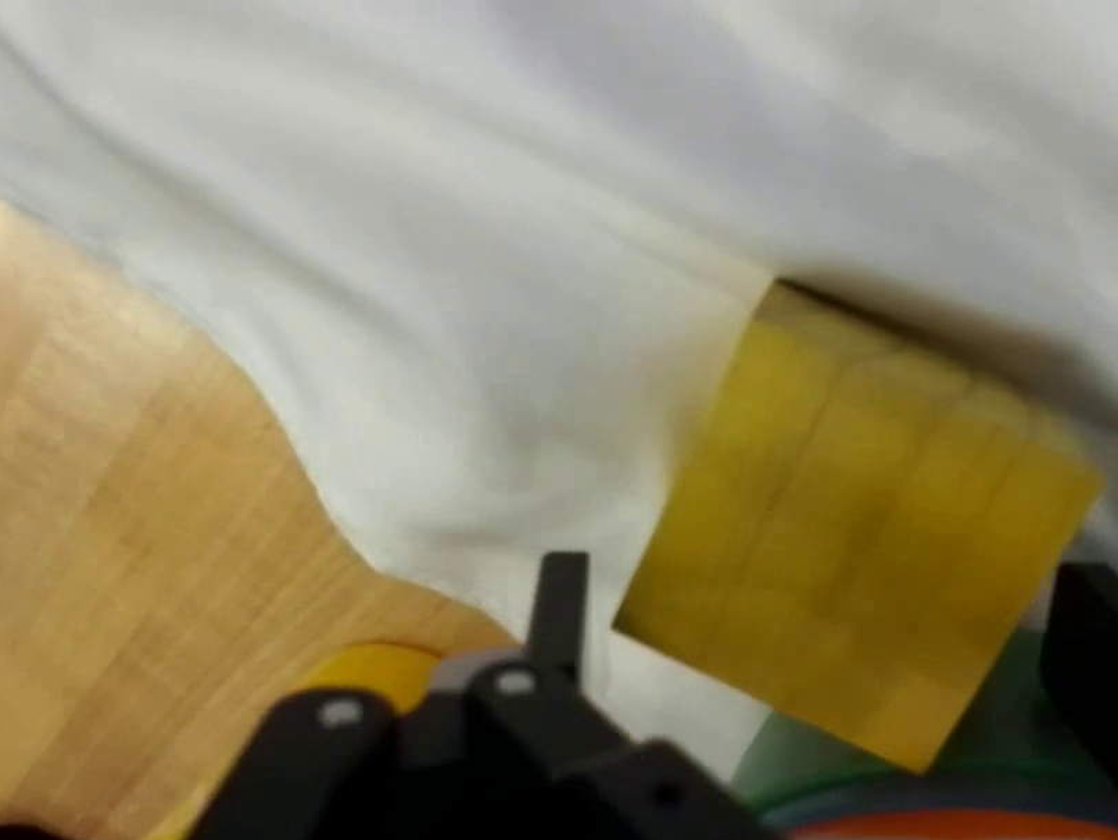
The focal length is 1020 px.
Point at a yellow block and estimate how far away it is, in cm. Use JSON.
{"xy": [863, 522], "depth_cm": 13.4}
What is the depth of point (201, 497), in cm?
23.1
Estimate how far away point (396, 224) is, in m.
0.179
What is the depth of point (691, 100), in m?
0.160
